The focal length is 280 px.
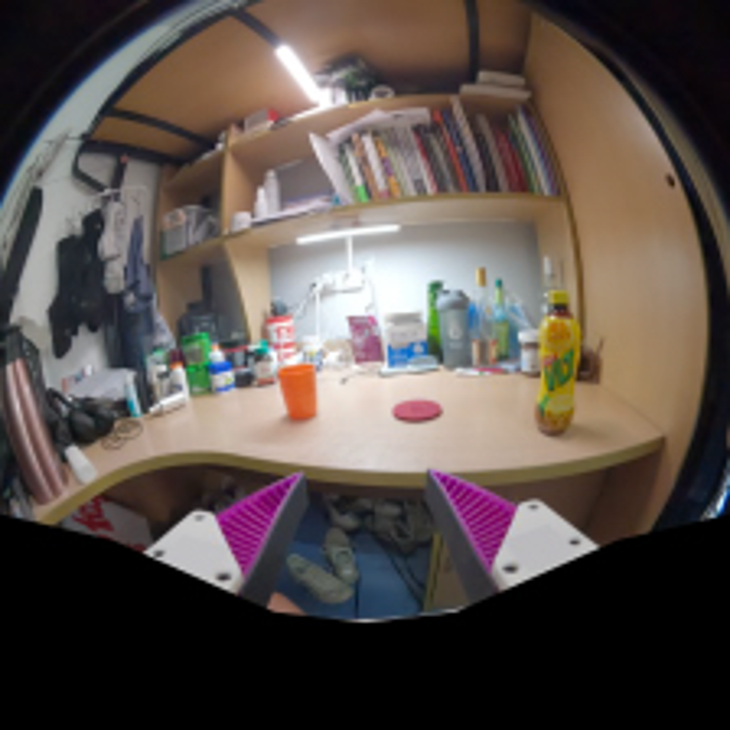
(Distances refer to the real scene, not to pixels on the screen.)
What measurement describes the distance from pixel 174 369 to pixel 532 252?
4.110 ft

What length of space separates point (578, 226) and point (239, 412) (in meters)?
0.959

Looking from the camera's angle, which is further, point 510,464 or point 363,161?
point 363,161

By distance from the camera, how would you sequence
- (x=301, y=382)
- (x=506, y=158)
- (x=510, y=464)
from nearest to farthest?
1. (x=510, y=464)
2. (x=301, y=382)
3. (x=506, y=158)

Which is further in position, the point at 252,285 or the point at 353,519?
the point at 353,519

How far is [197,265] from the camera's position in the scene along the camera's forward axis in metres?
1.019

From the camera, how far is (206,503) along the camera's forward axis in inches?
33.21

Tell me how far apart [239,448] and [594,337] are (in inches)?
32.17

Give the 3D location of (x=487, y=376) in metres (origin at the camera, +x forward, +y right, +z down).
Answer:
(0.684, 0.308, 0.033)

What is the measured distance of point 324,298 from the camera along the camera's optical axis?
1.110 metres

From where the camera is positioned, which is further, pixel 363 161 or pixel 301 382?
pixel 363 161

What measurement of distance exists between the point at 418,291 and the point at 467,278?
19.1 centimetres

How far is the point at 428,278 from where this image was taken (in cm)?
100.5

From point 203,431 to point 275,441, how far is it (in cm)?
17.5

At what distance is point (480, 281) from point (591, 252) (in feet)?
1.085

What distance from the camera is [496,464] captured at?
0.319 meters

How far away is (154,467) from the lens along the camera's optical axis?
0.377 meters

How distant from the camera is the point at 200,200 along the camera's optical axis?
0.983 m

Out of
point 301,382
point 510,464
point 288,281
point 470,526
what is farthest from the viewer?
point 288,281

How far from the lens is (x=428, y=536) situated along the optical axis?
0.995 m

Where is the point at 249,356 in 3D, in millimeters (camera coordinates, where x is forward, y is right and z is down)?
(860, -376, -21)

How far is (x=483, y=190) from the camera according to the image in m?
0.574

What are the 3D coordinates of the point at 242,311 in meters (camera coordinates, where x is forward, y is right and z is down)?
(0.873, -0.411, -0.173)
